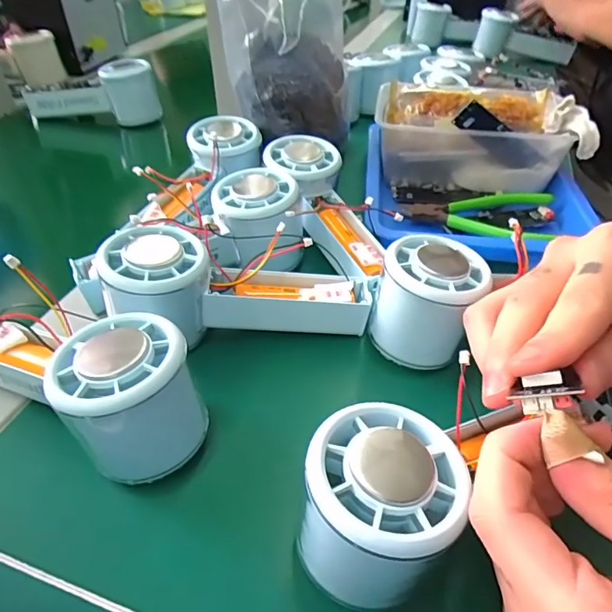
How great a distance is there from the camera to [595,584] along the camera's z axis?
5.03 inches

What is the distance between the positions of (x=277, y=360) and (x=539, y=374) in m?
0.15

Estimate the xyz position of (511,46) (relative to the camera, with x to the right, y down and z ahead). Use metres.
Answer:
(0.326, -0.413, 0.751)

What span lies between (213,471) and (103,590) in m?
0.06

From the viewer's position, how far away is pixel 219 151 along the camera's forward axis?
36.2cm

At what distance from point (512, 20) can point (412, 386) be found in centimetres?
73.7

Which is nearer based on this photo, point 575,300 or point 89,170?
point 575,300

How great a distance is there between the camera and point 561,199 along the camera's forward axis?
0.39 m

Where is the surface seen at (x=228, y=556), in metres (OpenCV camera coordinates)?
(-0.033, 0.106, 0.200)

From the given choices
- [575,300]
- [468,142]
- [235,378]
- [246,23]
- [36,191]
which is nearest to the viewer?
[575,300]

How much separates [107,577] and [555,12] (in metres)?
0.79

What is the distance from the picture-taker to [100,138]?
0.59m

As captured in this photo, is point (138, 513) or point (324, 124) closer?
point (138, 513)

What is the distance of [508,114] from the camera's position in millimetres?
386

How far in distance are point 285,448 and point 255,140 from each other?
24.7cm

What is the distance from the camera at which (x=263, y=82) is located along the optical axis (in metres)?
0.38

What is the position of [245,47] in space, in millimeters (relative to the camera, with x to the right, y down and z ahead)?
(-46, -197, 361)

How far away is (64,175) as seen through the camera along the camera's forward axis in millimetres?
751

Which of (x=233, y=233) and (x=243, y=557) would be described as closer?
(x=243, y=557)

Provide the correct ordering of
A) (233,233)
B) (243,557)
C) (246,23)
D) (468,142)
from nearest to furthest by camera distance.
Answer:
(243,557), (233,233), (246,23), (468,142)

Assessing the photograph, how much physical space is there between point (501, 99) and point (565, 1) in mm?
393

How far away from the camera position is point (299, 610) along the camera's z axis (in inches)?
7.31

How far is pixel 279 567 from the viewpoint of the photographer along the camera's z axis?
19.8cm
